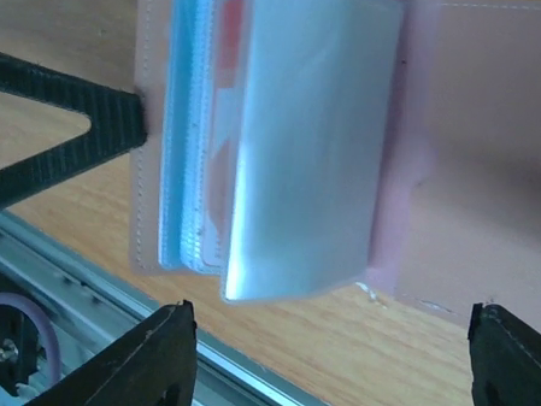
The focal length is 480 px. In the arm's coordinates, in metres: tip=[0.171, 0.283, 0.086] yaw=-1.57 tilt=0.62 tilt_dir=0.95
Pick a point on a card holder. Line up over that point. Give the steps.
Card holder: pixel (465, 177)
Where the gripper would land: (446, 240)
Gap right in the image ≈ 0.006 m
Gap up in the image ≈ 0.022 m
Image right, in the arm's axes = (cos(yaw), sin(yaw)) = (cos(-1.57), sin(-1.57)) = (0.001, -1.000)
Image up, in the arm's axes = (-sin(yaw), cos(yaw)) = (1.000, 0.001)
Move = gap right × image right + gap up × image up = 0.006 × (0.001, -1.000) + 0.022 × (1.000, 0.001) = (0.022, -0.006) m
Target = tip + move = (0.171, 0.283) + (0.022, -0.006) = (0.193, 0.277) m
Distance to move = √(0.022² + (-0.006)²) = 0.023 m
Lined up before the move (within 0.02 m)? 0.023 ≥ 0.02, so no
